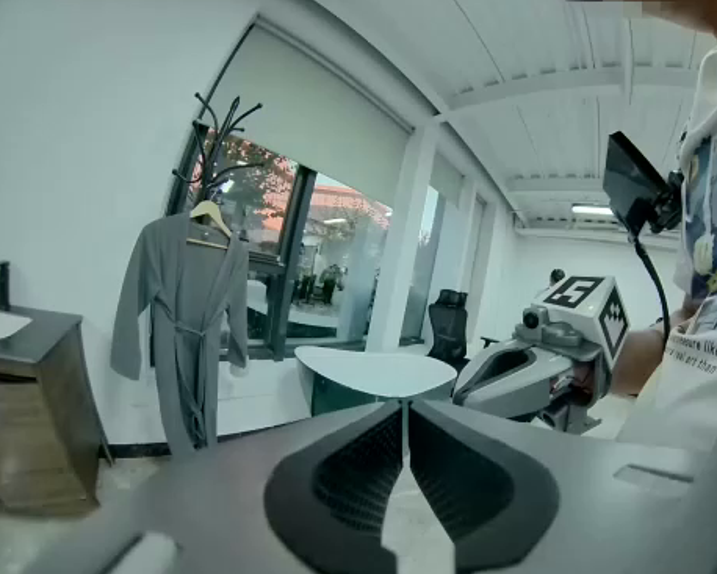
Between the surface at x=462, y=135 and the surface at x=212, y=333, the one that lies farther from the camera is the surface at x=462, y=135.
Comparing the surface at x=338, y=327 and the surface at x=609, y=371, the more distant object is the surface at x=338, y=327.
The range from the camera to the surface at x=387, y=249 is 1.97 meters.
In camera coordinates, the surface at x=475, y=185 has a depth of 2.43 meters.
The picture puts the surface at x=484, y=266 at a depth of 2.90 meters.
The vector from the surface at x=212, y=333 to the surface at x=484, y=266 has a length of 3.07 meters.
